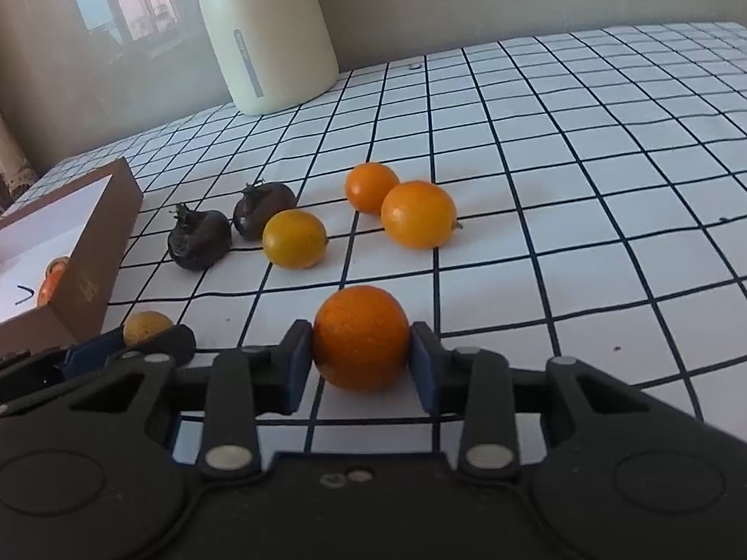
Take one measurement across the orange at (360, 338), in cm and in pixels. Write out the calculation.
Real size ≈ 3.4 cm
Edges: (356, 391), (365, 286)
Size in pixels = sqrt((365 - 356)^2 + (391 - 286)^2) = 105 px
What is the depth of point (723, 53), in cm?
33.1
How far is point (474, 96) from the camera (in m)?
0.369
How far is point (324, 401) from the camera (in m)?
0.162
